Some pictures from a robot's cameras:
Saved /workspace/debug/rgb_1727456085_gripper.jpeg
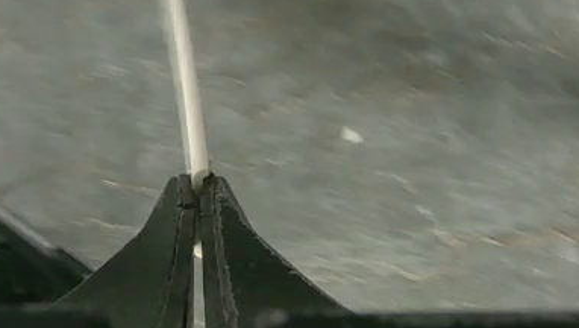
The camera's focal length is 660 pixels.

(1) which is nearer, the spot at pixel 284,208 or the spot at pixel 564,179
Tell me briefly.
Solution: Closer: the spot at pixel 564,179
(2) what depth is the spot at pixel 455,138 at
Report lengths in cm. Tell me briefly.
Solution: Around 19.0 centimetres.
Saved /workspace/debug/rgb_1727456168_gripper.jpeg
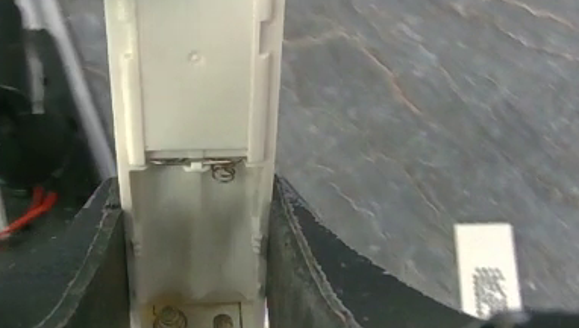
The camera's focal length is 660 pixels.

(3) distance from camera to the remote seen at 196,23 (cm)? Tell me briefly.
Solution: 10.5 centimetres from the camera.
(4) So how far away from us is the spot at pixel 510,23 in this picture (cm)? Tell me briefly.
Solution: About 41.5 centimetres.
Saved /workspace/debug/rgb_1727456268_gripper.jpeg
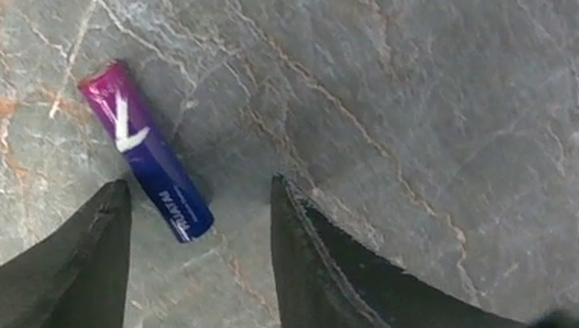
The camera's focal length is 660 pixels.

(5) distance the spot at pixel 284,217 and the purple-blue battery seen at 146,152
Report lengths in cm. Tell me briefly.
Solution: Best guess: 3.6 centimetres.
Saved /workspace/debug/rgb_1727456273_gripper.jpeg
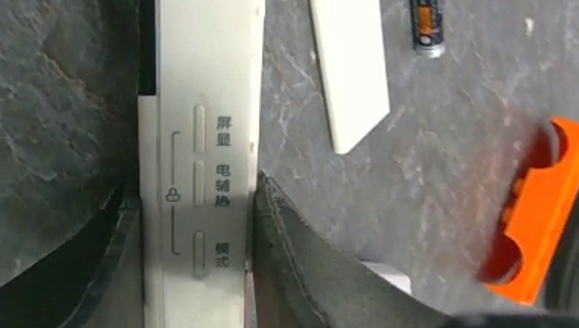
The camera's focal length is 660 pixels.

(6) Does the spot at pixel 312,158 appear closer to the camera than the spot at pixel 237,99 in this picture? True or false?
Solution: false
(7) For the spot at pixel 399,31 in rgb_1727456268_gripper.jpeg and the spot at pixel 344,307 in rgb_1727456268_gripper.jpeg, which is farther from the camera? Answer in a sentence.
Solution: The spot at pixel 399,31 in rgb_1727456268_gripper.jpeg, it's more distant.
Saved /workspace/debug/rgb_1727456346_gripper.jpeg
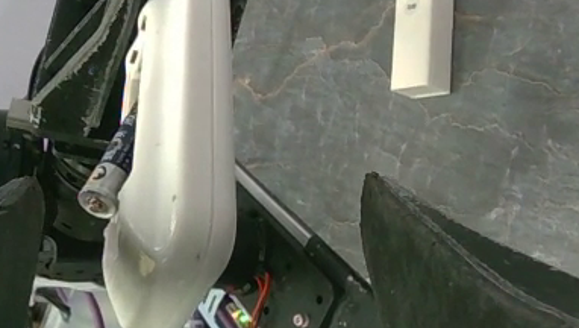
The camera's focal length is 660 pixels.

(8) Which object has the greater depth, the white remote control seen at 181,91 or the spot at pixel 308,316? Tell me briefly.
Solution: Farther: the spot at pixel 308,316
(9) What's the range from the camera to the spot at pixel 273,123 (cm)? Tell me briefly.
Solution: Estimated at 54.5 centimetres.
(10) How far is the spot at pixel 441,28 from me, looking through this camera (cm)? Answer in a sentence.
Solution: It's about 41.6 centimetres away.
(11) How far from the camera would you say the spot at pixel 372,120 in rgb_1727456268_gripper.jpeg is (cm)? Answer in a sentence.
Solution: Its depth is about 15.4 centimetres.
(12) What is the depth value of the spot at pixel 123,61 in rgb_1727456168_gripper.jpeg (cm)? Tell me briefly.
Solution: Around 10.6 centimetres.
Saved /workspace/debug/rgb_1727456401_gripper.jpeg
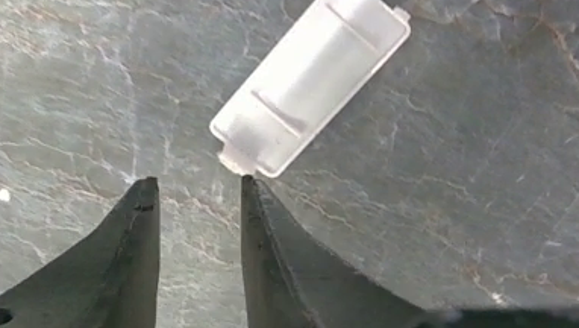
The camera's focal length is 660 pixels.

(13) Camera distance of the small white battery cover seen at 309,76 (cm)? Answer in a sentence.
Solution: It's 17.4 centimetres away.
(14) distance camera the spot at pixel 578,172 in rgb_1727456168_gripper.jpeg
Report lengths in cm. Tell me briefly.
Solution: 37.6 centimetres from the camera.
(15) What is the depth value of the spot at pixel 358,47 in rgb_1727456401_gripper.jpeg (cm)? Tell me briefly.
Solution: 17.1 centimetres or so.
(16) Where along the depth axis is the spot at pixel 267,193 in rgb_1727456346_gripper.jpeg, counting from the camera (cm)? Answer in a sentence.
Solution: It's about 53.7 centimetres away.
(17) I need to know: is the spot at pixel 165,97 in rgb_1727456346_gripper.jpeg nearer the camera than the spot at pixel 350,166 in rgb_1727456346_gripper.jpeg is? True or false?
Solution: true
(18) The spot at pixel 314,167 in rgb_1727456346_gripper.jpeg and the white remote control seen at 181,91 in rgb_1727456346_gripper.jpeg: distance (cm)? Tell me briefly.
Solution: Roughly 36.3 centimetres.
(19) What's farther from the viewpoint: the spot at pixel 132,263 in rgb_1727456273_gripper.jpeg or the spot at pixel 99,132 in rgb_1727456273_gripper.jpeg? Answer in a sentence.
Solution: The spot at pixel 99,132 in rgb_1727456273_gripper.jpeg is the more distant one.
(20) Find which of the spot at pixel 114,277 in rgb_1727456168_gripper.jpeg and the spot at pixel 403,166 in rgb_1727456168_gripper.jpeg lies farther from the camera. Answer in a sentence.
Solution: The spot at pixel 403,166 in rgb_1727456168_gripper.jpeg is more distant.
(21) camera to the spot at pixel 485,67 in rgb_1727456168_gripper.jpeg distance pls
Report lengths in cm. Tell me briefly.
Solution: Depth: 40.7 centimetres.
